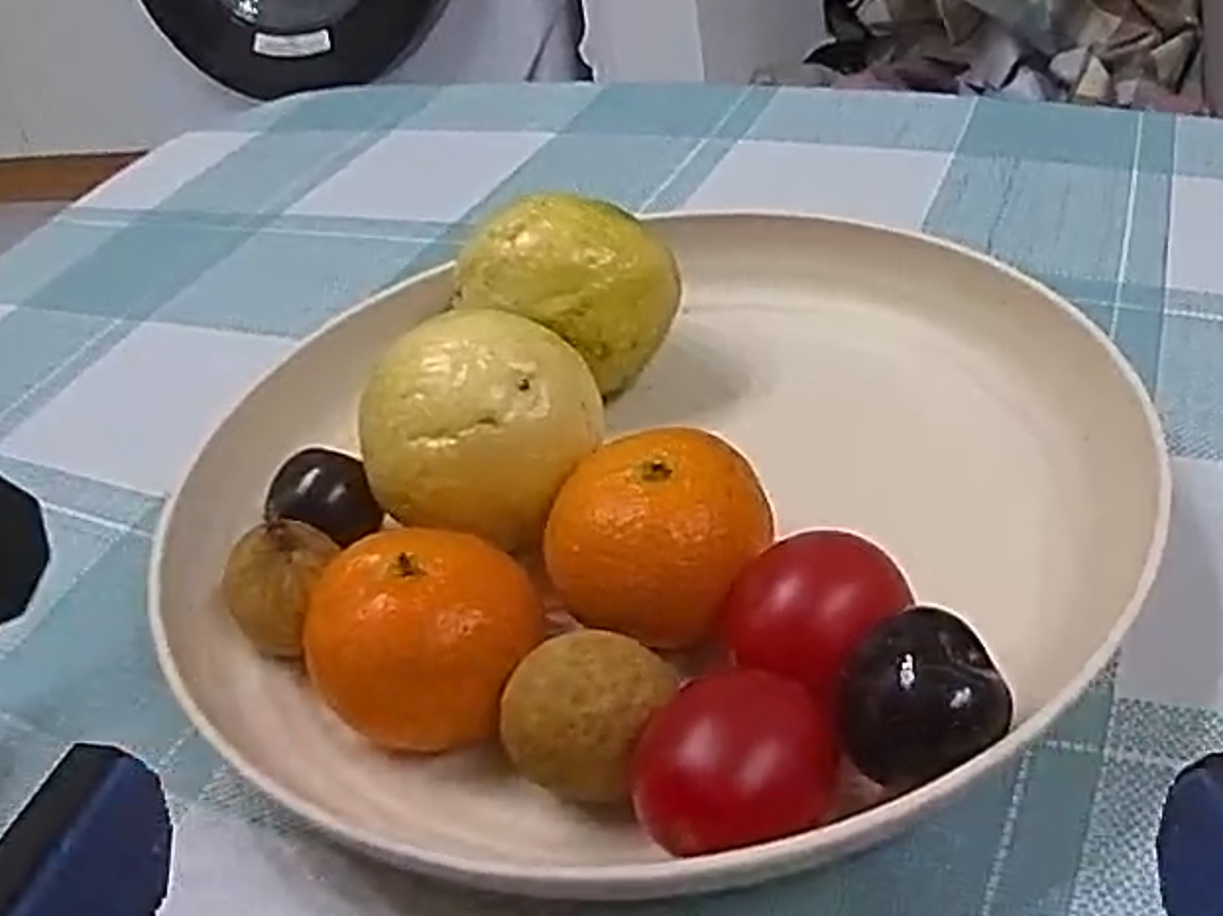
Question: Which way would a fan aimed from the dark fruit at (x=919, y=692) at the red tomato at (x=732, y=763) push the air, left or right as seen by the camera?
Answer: left

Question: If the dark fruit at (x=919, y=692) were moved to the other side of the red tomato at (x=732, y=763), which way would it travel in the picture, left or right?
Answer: left

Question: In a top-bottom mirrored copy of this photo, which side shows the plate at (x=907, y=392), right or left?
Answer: right

